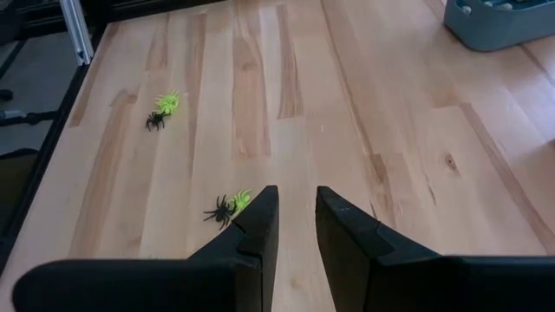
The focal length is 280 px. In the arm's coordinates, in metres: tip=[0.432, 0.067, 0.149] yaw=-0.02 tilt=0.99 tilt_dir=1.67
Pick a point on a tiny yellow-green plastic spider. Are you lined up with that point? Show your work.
Tiny yellow-green plastic spider: at (166, 100)
Spot straight below the gripper: (321, 282)
Error right in the picture ≈ -0.177 m
Error up in the picture ≈ 0.219 m
Picture right, in the arm's axes = (cos(yaw), sin(yaw)) = (cos(-0.02), sin(-0.02)) = (1.000, -0.020)
Picture up, in the arm's axes = (-sin(yaw), cos(yaw)) = (0.020, 1.000)
Move = error right * picture right + error up * picture up = -0.177 * (1.000, -0.020) + 0.219 * (0.020, 1.000) = (-0.173, 0.223) m
New position = tip + move = (0.432, 0.067) + (-0.173, 0.223) = (0.259, 0.290) m
Length of the move = sqrt((-0.173)^2 + 0.223^2) = 0.282 m
Lined up (within 0.02 m)? 0.282 >= 0.02, so no
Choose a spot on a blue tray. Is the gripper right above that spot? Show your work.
Blue tray: at (492, 27)
Spot straight below the gripper: (321, 282)
Error right in the picture ≈ 0.207 m
Error up in the picture ≈ 0.239 m
Picture right, in the arm's axes = (cos(yaw), sin(yaw)) = (cos(-0.02), sin(-0.02)) = (1.000, -0.020)
Picture up, in the arm's axes = (-sin(yaw), cos(yaw)) = (0.020, 1.000)
Move = error right * picture right + error up * picture up = 0.207 * (1.000, -0.020) + 0.239 * (0.020, 1.000) = (0.212, 0.235) m
New position = tip + move = (0.432, 0.067) + (0.212, 0.235) = (0.644, 0.302) m
Length of the move = sqrt(0.212^2 + 0.235^2) = 0.316 m
Lined up (within 0.02 m)? 0.316 >= 0.02, so no
